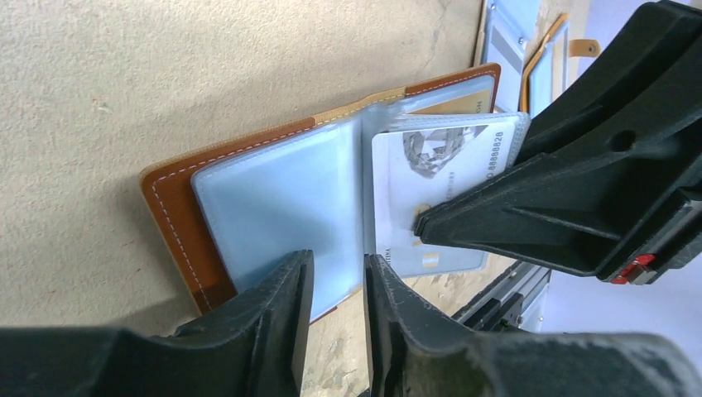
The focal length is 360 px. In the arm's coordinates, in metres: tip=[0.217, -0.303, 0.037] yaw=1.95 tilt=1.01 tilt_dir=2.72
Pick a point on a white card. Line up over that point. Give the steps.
White card: at (439, 177)
Where the gripper would land: (323, 255)
Gap right in the picture ≈ 0.029 m
Gap up in the picture ≈ 0.035 m
Picture right, in the arm's axes = (cos(yaw), sin(yaw)) = (cos(1.95), sin(1.95)) = (-0.370, 0.929)
Picture up, in the arm's axes = (-sin(yaw), cos(yaw)) = (-0.929, -0.370)
Move = gap right · picture right + gap up · picture up = 0.029 · (-0.370, 0.929) + 0.035 · (-0.929, -0.370) = (-0.043, 0.014) m
Target = tip + move = (0.217, -0.303) + (-0.043, 0.014) = (0.174, -0.289) m
Length of the move = √((-0.043)² + 0.014²) = 0.045 m
Lined up before the move (within 0.02 m)? 0.045 ≥ 0.02, so no
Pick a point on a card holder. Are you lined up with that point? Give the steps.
Card holder: at (169, 218)
Where the gripper would land: (323, 255)
Gap right in the picture ≈ -0.061 m
Gap up in the picture ≈ 0.028 m
Picture right, in the arm's axes = (cos(yaw), sin(yaw)) = (cos(1.95), sin(1.95)) = (-0.370, 0.929)
Picture up, in the arm's axes = (-sin(yaw), cos(yaw)) = (-0.929, -0.370)
Move = gap right · picture right + gap up · picture up = -0.061 · (-0.370, 0.929) + 0.028 · (-0.929, -0.370) = (-0.003, -0.067) m
Target = tip + move = (0.217, -0.303) + (-0.003, -0.067) = (0.214, -0.370) m
Length of the move = √((-0.003)² + (-0.067)²) = 0.067 m
Lined up (within 0.02 m)? 0.067 ≥ 0.02, so no
